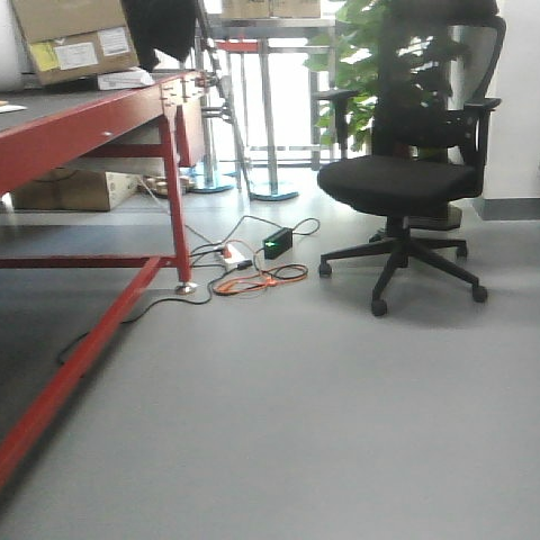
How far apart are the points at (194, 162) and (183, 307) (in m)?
0.57
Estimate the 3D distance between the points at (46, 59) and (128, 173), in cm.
55.2
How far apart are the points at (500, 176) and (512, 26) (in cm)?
67.0
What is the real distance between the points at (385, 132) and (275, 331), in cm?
92.3
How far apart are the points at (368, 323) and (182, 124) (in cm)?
103.7
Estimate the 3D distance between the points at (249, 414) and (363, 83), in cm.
205.0
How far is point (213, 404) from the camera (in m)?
1.56
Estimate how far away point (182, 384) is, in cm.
163.8
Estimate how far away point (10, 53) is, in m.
1.53
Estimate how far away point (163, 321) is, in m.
1.96
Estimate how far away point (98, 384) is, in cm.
167.6
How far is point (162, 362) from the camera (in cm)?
176.9
